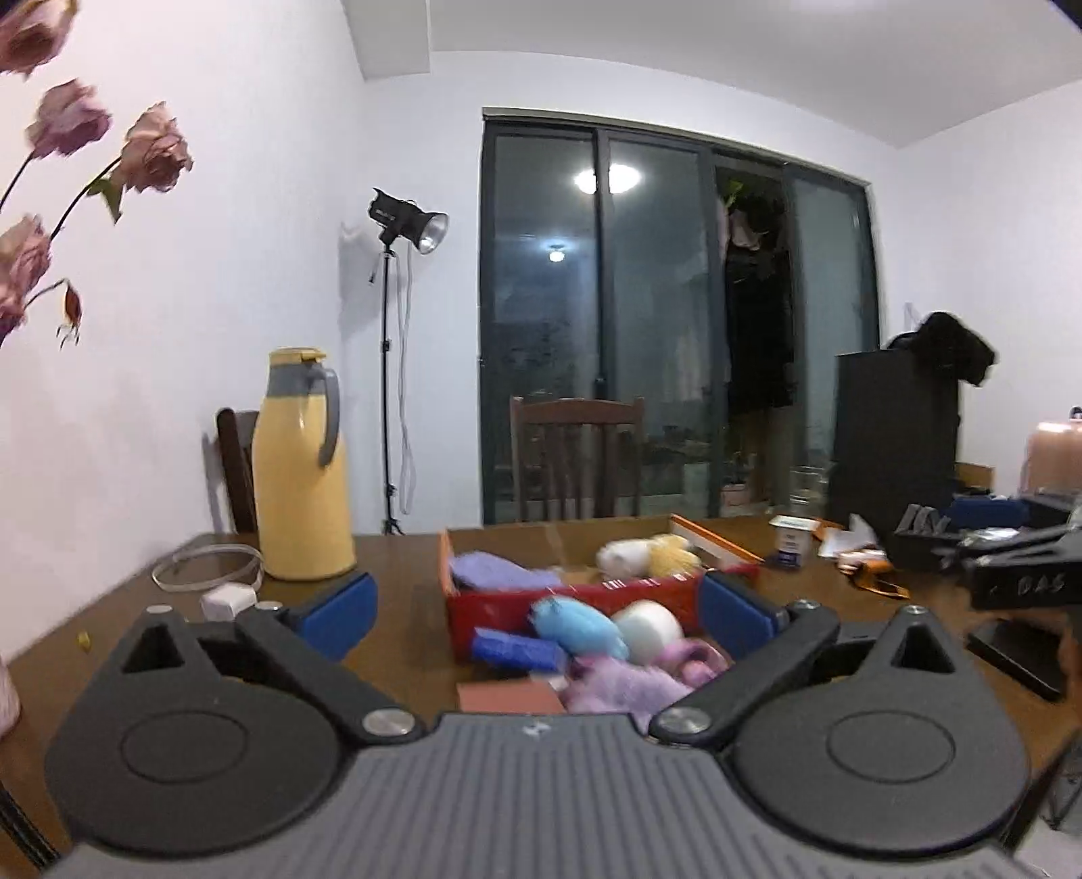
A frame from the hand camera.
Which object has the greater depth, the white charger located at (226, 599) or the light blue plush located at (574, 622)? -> the white charger
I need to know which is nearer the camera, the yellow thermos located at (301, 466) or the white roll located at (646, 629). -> the white roll
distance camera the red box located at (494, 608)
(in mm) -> 439 mm
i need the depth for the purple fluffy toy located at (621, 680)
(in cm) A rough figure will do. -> 28 cm
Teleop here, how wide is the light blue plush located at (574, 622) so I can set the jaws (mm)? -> 43 mm
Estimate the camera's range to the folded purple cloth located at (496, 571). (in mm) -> 592 mm
